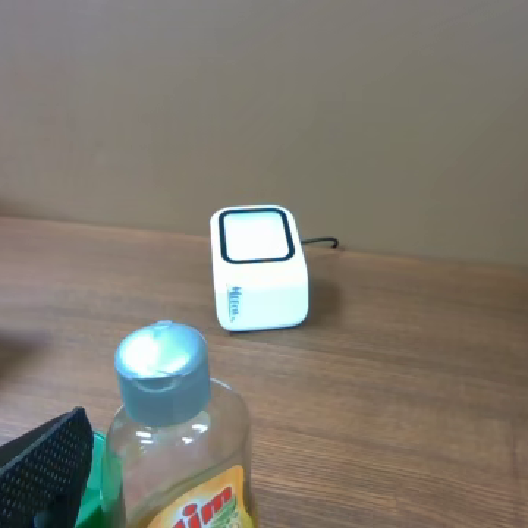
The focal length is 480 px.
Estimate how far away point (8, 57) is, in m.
0.640
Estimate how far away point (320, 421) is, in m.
0.361
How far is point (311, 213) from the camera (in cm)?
64.8
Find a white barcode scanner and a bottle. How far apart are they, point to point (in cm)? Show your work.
White barcode scanner: at (258, 263), depth ≈ 46.4 cm
Bottle: at (176, 445), depth ≈ 16.9 cm
Difference in the image plane ≈ 6.5 cm
Depth difference = 46.4 − 16.9 = 29.5 cm
Total distance = √(difference in the image plane² + depth difference²) = √(6.5² + 29.5²) = 30.2 cm
